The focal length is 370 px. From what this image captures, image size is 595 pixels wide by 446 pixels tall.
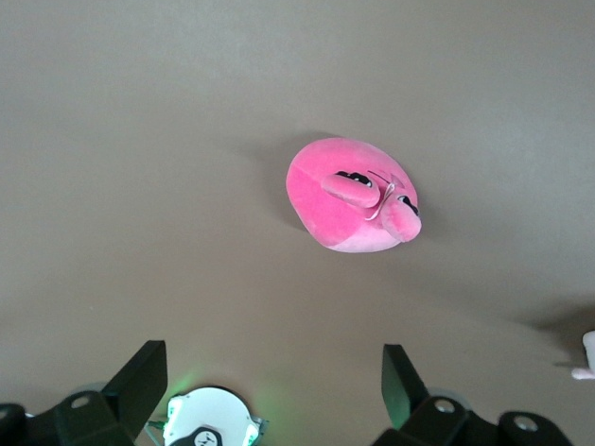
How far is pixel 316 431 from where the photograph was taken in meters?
0.714

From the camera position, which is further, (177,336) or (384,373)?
(177,336)

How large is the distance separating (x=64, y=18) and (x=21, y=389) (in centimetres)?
71.2

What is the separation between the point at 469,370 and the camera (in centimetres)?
65.3

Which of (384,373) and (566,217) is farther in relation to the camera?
(566,217)

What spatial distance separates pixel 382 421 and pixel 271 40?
0.697 meters

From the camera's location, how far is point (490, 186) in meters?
0.560

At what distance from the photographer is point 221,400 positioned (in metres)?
0.689

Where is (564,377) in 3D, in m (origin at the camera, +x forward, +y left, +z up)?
(0.645, -0.477, -0.277)

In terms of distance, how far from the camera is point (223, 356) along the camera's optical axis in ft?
2.226

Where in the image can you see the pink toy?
[352,207]

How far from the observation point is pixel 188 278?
63.8 cm

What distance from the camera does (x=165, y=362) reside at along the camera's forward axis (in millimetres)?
150

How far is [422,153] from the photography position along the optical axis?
55.3 centimetres

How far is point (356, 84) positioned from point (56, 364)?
76.2 centimetres

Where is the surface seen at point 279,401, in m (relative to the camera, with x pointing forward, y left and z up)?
(0.699, 0.035, -0.344)

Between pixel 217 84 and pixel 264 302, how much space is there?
0.364 m

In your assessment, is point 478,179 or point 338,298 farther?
point 338,298
